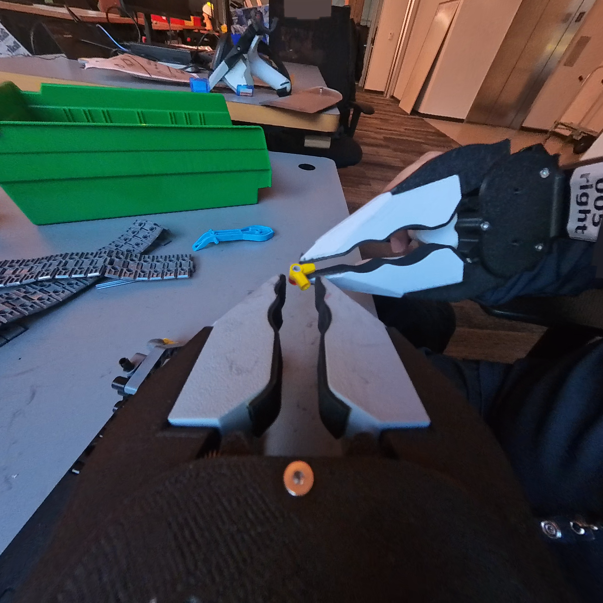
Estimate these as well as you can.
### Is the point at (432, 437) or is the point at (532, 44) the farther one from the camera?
The point at (532, 44).

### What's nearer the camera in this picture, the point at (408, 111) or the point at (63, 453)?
The point at (63, 453).

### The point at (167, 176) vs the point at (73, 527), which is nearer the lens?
The point at (73, 527).

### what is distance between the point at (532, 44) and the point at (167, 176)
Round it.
Approximately 248 inches.

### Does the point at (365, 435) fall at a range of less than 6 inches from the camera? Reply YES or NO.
YES.

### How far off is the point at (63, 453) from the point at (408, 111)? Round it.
Approximately 247 inches.

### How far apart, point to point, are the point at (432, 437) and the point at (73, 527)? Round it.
Approximately 3 inches.

